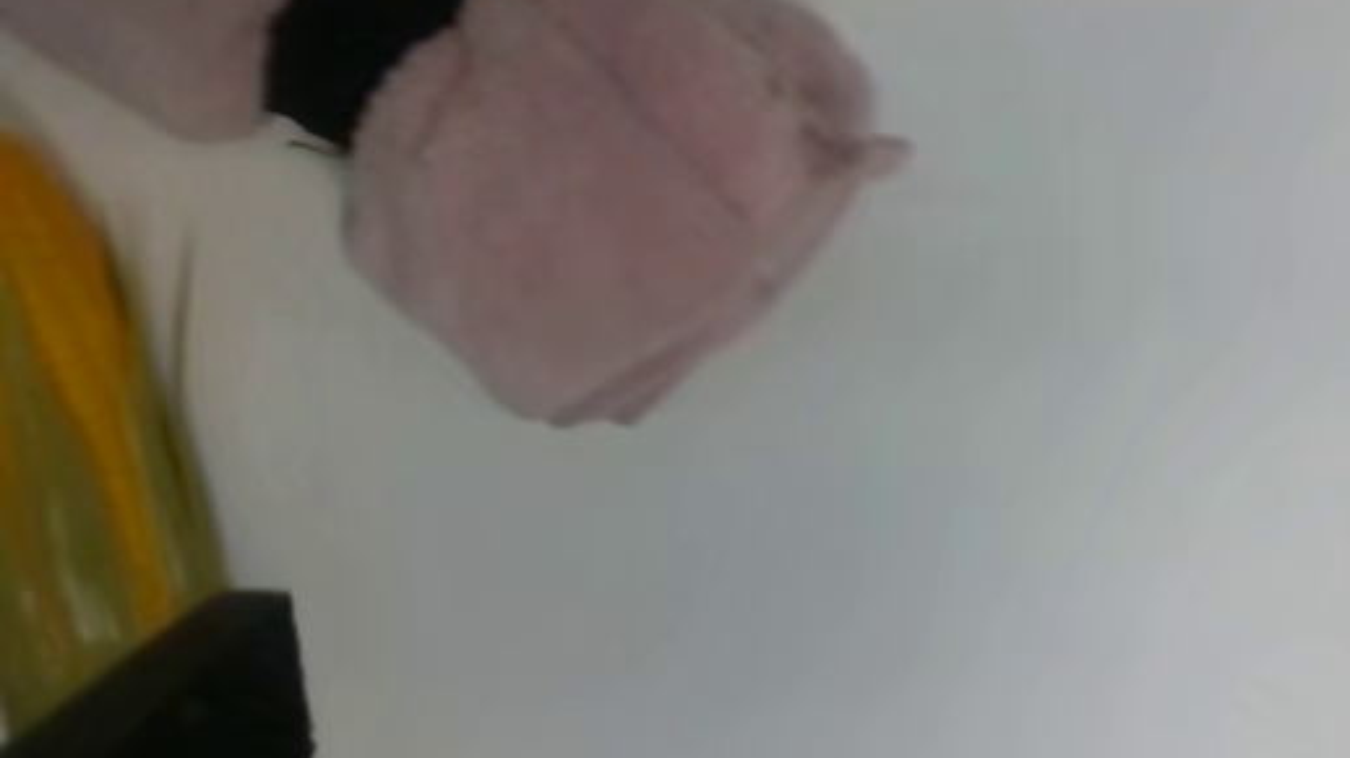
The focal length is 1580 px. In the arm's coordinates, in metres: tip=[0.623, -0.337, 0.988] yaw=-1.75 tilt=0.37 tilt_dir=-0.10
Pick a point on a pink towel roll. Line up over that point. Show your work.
Pink towel roll: at (605, 141)
Going straight down, the gripper lands at: (844, 402)
Error right in the image ≈ -0.042 m
Error up in the image ≈ 0.051 m
Image right, in the arm's axes = (cos(yaw), sin(yaw)) = (cos(-1.75), sin(-1.75)) = (-0.178, -0.984)
Image up, in the arm's axes = (-sin(yaw), cos(yaw)) = (0.984, -0.178)
Move = error right × image right + error up × image up = -0.042 × (-0.178, -0.984) + 0.051 × (0.984, -0.178) = (0.058, 0.032) m
New position = tip + move = (0.623, -0.337) + (0.058, 0.032) = (0.681, -0.305) m
Distance to move = √(0.058² + 0.032²) = 0.066 m
Already lined up (within 0.02 m)? 0.066 ≥ 0.02, so no
